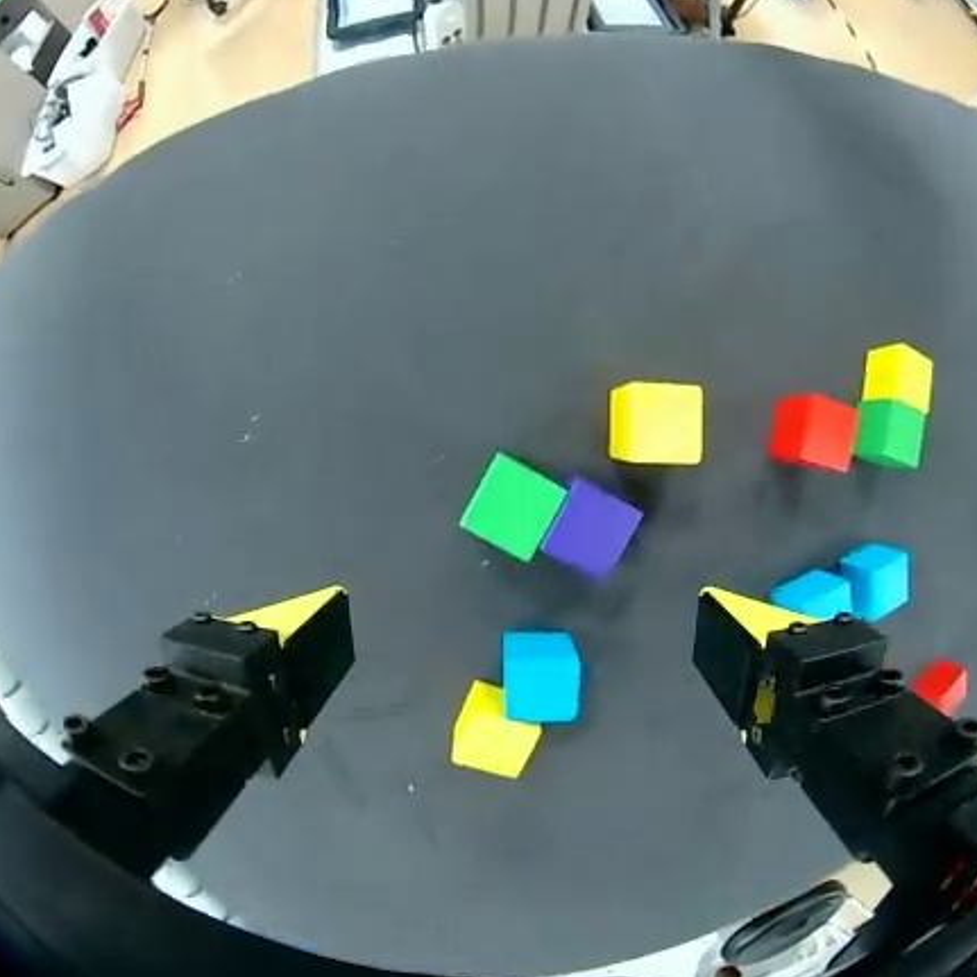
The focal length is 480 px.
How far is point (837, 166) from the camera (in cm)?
22.5
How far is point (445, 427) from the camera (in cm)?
20.0
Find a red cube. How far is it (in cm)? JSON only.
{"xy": [814, 431], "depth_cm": 18.5}
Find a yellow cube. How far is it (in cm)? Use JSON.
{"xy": [653, 415], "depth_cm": 17.7}
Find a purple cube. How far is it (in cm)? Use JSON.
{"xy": [595, 524], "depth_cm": 17.4}
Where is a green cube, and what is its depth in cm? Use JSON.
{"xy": [513, 506], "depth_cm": 17.2}
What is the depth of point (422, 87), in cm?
20.3
